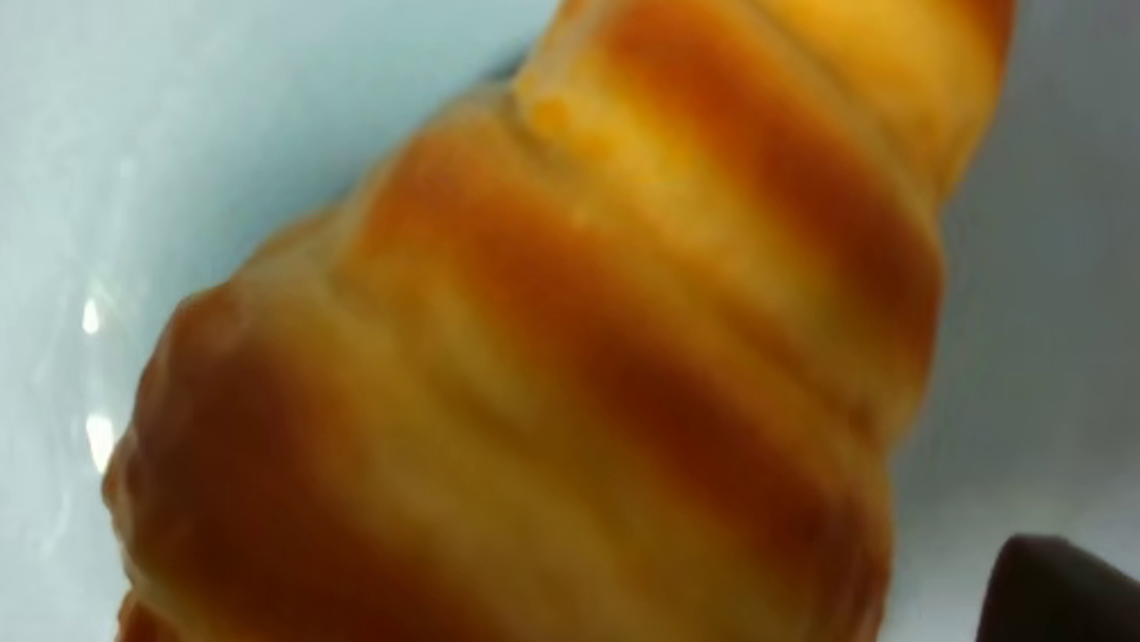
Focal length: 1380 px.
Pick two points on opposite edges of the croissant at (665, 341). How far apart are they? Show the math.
Actual size: about 6.7 cm
Opposite edges: (252, 258), (921, 393)
Size in the image = sqrt((921 - 252)^2 + (393 - 258)^2) = 682 px
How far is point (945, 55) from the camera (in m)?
0.134
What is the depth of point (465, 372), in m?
0.122
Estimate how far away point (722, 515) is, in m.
0.121
